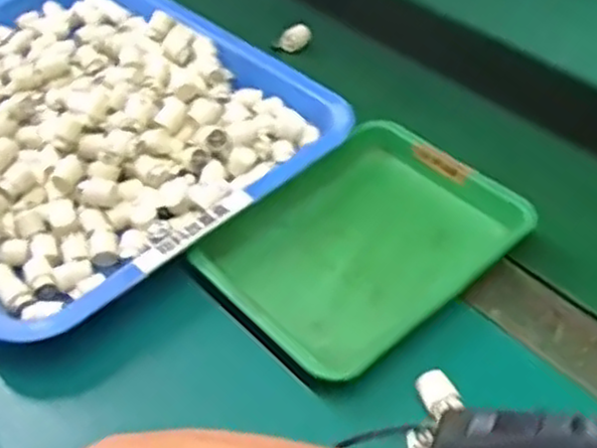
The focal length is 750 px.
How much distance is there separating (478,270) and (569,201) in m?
0.28

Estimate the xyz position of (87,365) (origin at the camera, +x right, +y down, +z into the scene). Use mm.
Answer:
(-145, 98, 509)

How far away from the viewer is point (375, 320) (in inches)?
20.20

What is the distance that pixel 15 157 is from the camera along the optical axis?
0.61 meters

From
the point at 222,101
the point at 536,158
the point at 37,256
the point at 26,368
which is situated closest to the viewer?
the point at 26,368

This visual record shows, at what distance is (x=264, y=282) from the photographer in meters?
0.53

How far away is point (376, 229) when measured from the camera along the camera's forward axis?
1.876ft

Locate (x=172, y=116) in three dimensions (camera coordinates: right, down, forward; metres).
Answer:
(-0.108, -0.093, 0.636)

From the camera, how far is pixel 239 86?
691 millimetres

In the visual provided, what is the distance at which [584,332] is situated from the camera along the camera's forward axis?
526 millimetres

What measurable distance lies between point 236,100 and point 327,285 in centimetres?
22.0

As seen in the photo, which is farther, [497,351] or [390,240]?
[390,240]

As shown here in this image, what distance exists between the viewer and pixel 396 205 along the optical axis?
1.921 ft

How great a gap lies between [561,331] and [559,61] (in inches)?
14.54

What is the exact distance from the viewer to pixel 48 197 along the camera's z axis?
588 millimetres

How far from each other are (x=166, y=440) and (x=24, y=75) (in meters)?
0.46

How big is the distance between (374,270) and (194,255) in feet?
0.42

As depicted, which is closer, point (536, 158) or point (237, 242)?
point (237, 242)

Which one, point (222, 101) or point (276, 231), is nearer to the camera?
point (276, 231)

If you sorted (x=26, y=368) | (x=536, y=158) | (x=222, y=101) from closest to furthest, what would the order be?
(x=26, y=368), (x=222, y=101), (x=536, y=158)

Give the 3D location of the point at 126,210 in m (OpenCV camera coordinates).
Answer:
(-0.134, -0.010, 0.574)

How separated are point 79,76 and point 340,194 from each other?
0.28 metres

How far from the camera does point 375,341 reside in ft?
1.64
